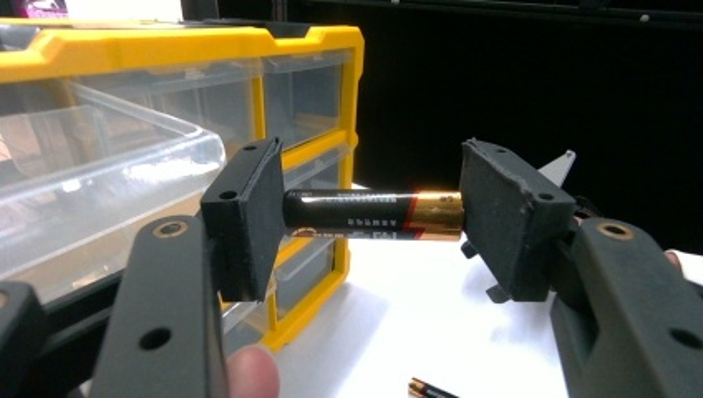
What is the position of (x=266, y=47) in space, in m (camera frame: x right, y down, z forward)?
(-0.058, -0.104, 0.246)

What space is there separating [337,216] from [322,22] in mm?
1496

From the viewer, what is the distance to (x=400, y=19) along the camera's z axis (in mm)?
1272

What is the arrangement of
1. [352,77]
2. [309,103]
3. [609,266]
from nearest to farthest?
[609,266]
[309,103]
[352,77]

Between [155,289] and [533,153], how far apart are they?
129.0cm

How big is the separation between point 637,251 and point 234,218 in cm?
8.1

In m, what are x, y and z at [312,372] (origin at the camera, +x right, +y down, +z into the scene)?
(-0.038, 0.177, 0.362)

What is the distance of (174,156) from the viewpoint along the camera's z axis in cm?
10.3

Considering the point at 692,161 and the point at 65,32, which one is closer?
the point at 65,32

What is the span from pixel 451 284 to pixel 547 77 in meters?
0.891

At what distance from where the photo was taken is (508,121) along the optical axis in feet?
3.882

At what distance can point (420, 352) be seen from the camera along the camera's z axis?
0.391 metres

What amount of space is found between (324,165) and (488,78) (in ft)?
3.356

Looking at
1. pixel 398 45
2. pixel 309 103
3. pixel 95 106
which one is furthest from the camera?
pixel 398 45

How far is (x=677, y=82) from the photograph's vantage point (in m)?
0.935

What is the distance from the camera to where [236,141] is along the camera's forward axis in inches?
10.33

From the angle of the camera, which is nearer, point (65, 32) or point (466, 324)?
point (65, 32)

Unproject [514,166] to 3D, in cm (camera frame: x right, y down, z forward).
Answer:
(4.3, -0.8, 9.2)

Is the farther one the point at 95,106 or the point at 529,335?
the point at 529,335

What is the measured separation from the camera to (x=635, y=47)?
3.135 ft

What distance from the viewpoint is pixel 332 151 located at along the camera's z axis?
1.207 ft

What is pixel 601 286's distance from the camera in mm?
62

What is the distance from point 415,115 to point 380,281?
3.194ft
